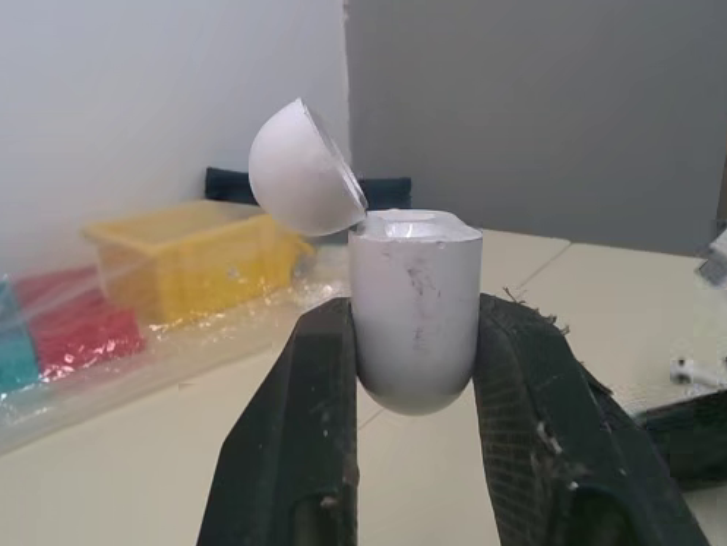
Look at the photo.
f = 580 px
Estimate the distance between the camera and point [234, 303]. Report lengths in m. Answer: about 0.525 m
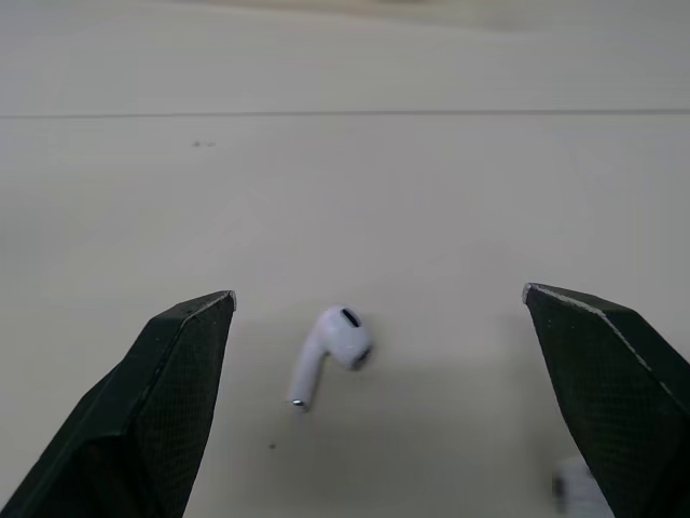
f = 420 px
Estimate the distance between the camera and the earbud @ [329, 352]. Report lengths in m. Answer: about 0.115 m
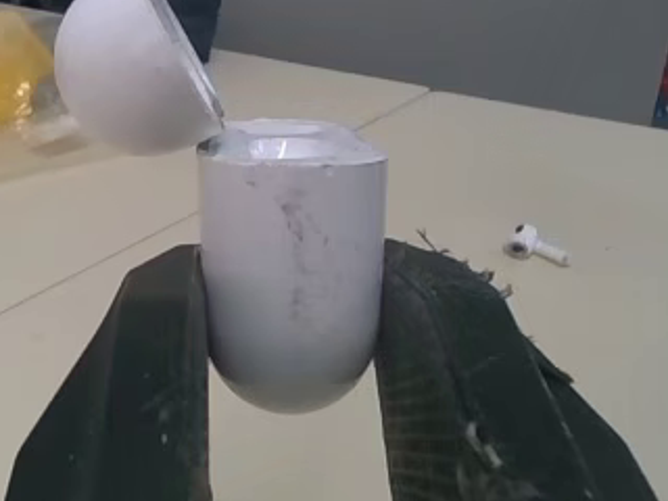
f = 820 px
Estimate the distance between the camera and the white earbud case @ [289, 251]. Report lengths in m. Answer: about 0.083 m
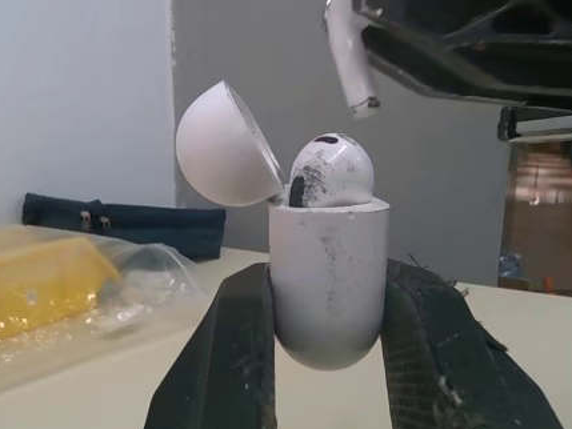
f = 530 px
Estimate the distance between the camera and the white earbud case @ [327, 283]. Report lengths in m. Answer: about 0.082 m
